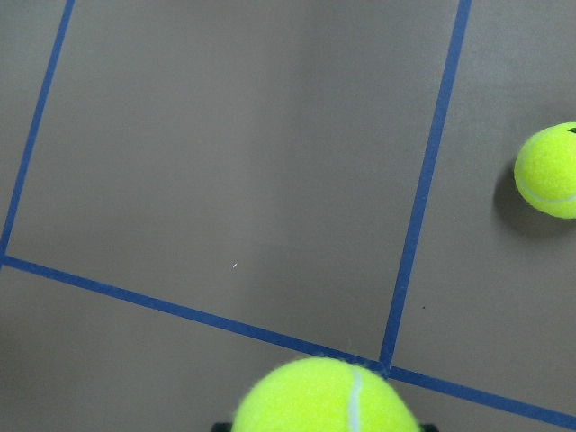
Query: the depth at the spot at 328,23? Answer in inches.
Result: 15.2 in
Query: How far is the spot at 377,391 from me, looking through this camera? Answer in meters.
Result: 0.139 m
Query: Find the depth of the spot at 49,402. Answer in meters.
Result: 0.401 m
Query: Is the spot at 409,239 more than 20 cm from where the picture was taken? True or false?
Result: true
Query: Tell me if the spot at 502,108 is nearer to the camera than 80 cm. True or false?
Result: true
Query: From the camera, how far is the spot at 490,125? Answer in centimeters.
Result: 34.8 cm
